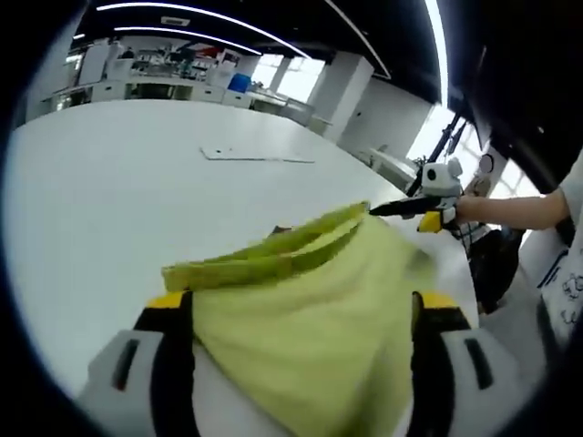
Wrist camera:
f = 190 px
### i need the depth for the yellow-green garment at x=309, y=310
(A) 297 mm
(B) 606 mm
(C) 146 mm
(C)

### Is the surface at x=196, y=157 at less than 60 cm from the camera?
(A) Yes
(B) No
(A)

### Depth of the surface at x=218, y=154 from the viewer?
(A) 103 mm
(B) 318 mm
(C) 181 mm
(B)

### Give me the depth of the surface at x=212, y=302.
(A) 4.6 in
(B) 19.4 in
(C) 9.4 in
(A)

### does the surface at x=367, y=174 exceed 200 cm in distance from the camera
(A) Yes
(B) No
(B)

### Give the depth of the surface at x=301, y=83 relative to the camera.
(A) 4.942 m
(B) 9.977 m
(A)

